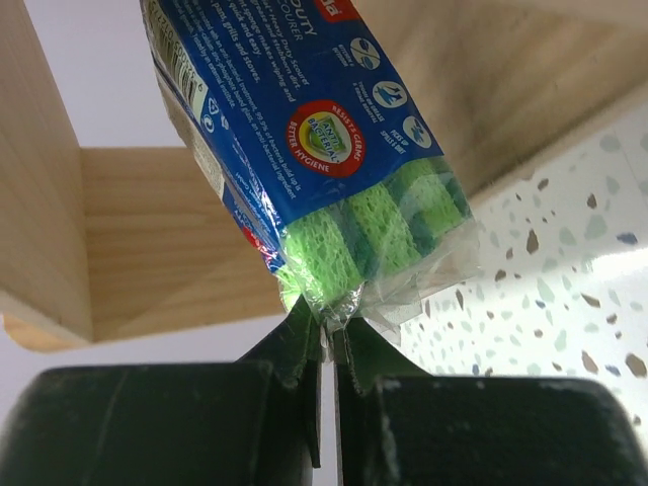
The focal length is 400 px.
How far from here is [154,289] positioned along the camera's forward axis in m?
0.377

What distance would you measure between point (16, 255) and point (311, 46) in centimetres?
17.7

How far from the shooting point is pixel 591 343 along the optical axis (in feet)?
1.176

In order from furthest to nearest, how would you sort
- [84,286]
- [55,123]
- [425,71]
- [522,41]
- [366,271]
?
[84,286]
[55,123]
[425,71]
[522,41]
[366,271]

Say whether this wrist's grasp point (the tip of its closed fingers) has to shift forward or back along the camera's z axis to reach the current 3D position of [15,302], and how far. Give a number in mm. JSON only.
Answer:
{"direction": "forward", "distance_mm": 39}

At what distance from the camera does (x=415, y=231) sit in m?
0.118

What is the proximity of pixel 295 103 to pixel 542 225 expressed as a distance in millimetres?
353

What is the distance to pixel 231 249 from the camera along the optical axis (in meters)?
0.416

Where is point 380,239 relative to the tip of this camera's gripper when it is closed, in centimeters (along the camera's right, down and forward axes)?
(1.5, -2.1, -3.4)

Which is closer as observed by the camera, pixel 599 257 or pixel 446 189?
pixel 446 189

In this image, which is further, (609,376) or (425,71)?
(609,376)

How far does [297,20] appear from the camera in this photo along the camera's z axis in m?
0.123

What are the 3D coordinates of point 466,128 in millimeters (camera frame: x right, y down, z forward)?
(63, -57, 186)

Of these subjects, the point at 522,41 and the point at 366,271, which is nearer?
the point at 366,271

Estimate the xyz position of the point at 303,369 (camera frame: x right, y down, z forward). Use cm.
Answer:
(-0.5, 2.3, 7.5)

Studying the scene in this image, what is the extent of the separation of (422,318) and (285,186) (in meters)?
0.517

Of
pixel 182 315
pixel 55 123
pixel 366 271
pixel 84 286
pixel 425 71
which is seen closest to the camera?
pixel 366 271

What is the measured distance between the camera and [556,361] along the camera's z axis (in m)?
0.393

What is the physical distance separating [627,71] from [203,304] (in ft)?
1.190

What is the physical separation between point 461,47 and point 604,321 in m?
0.287

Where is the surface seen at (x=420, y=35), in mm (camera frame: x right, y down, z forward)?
(47, -113, 210)

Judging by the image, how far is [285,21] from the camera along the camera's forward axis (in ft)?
0.399

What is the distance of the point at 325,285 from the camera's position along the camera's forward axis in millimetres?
111

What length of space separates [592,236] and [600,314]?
0.069 m

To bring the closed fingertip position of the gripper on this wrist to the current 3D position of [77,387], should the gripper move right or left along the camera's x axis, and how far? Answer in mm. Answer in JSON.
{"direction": "left", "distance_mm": 20}

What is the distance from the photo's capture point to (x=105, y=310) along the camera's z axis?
1.170 ft

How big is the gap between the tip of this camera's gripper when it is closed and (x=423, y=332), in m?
0.477
